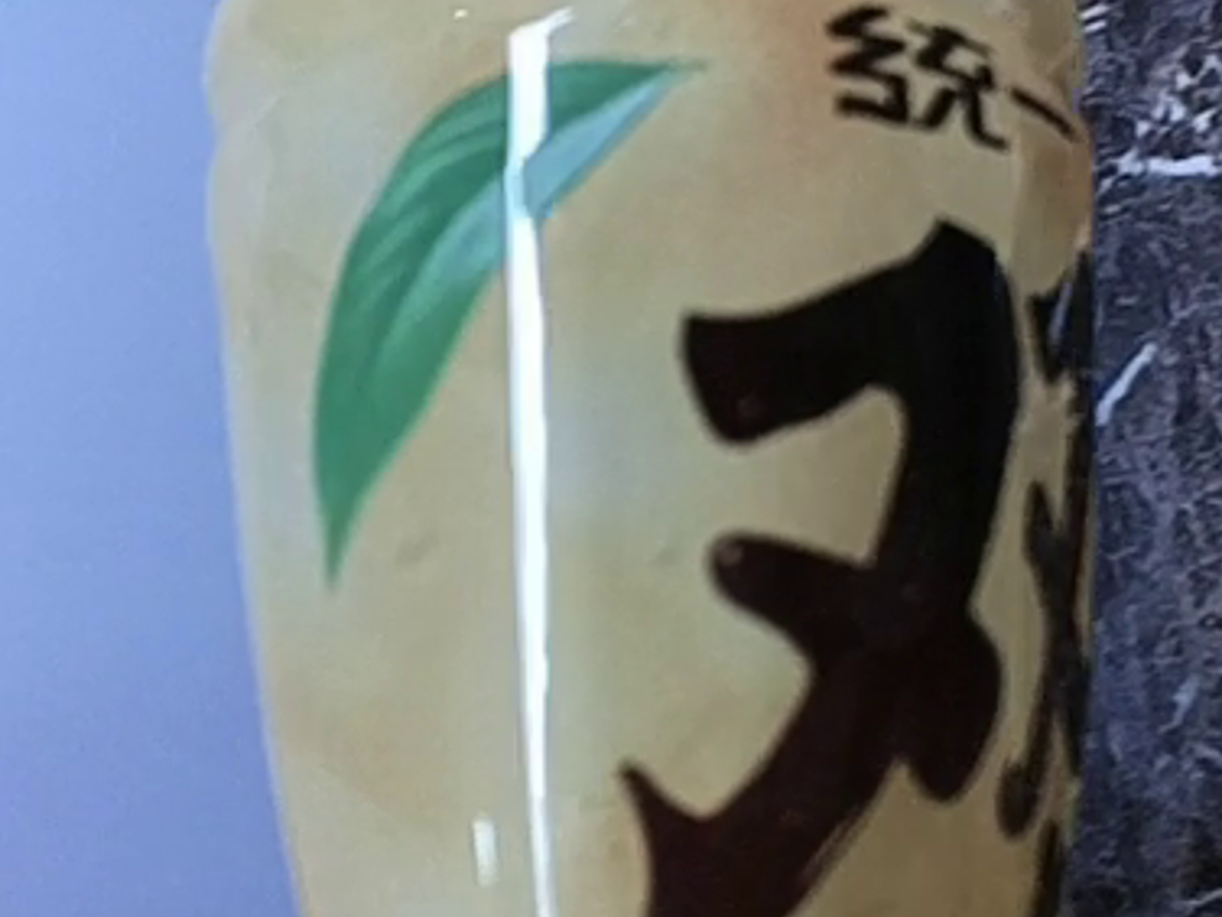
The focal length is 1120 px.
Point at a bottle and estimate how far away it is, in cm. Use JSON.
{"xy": [654, 170], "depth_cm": 5.6}
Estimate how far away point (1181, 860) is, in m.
0.267
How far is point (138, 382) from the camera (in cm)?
55.2
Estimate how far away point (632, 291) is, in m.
0.056
